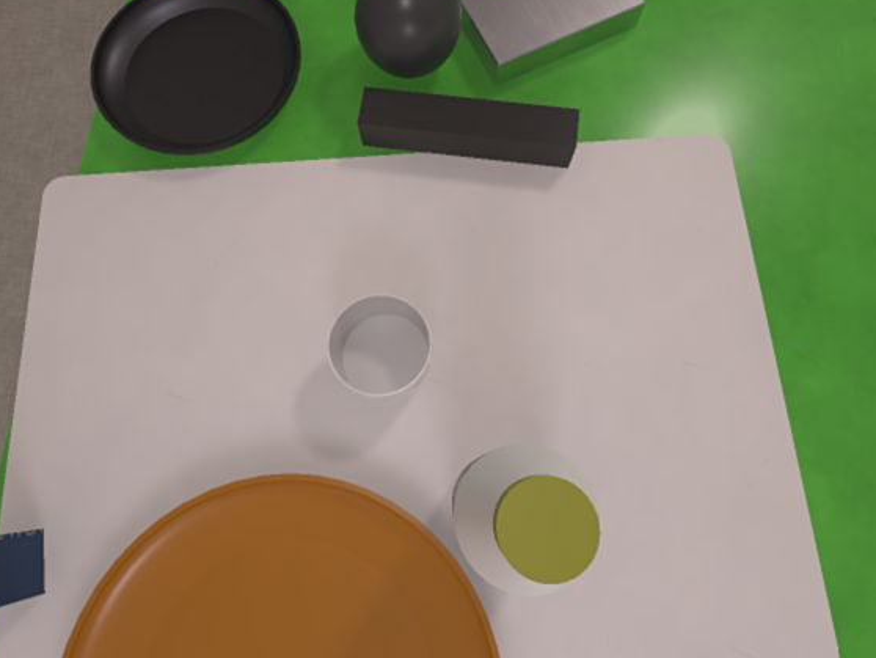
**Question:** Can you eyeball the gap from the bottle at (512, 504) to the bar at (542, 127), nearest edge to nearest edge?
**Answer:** Roughly 18 centimeters

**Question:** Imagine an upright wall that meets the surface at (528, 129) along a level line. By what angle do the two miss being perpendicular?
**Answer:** Roughly 0°

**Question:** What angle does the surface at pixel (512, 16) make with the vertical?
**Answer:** Roughly 90°

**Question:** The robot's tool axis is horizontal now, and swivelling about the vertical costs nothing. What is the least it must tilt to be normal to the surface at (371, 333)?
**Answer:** Roughly 90°

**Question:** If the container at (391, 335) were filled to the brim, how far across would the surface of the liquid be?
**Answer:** Roughly 5 centimeters

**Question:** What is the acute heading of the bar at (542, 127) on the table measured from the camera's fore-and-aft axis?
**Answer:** Roughly 78°

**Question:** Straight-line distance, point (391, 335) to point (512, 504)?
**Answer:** Roughly 17 centimeters

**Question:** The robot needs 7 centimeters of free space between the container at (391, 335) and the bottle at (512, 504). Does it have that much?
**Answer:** No

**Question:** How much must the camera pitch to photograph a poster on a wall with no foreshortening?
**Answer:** Roughly 75°

